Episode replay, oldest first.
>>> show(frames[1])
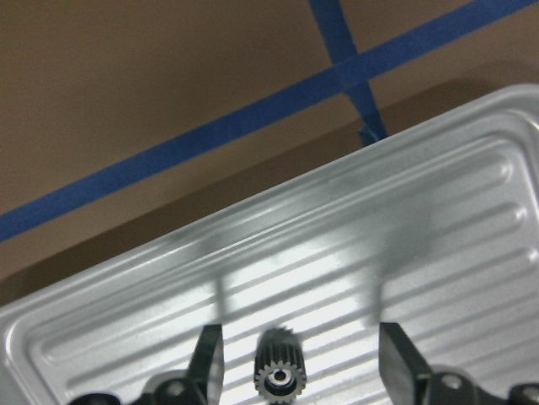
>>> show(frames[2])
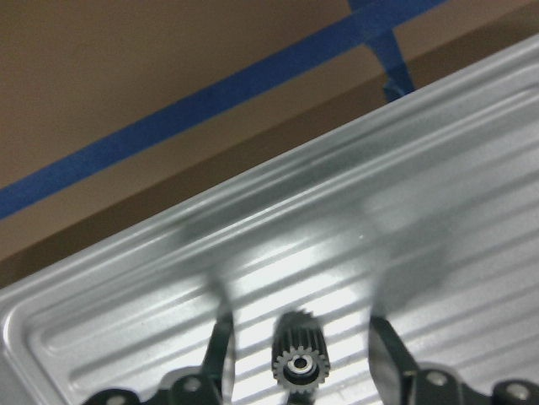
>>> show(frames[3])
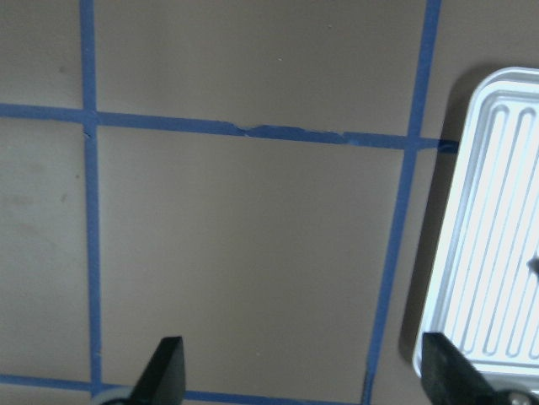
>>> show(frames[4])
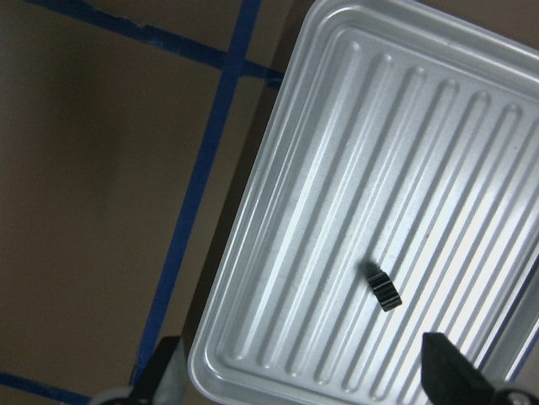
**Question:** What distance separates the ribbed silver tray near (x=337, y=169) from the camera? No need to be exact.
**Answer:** 23 centimetres

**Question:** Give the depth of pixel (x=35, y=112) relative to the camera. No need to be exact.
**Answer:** 22 centimetres

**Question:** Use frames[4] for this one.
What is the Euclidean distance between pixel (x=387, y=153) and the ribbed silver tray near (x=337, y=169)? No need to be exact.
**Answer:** 3 centimetres

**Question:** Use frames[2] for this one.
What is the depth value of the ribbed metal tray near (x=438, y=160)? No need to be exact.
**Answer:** 14 centimetres

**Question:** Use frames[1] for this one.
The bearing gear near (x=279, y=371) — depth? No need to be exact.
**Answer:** 16 centimetres

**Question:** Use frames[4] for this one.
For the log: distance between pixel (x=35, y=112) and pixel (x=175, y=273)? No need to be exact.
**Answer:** 12 centimetres

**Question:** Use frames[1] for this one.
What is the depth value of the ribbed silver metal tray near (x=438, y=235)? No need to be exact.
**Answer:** 16 centimetres

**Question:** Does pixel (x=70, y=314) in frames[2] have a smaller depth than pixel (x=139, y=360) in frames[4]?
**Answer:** Yes

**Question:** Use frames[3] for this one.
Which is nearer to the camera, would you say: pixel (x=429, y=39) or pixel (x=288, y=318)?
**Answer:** Pixel (x=429, y=39)

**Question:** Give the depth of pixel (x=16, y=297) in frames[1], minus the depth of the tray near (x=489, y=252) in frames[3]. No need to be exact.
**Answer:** -14 centimetres

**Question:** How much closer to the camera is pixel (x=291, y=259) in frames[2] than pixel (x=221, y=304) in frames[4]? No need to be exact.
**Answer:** 10 centimetres

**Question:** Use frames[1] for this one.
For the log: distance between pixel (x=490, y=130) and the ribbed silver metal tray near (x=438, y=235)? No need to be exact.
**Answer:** 4 centimetres

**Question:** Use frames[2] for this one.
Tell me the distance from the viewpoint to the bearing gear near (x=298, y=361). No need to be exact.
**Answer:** 15 centimetres

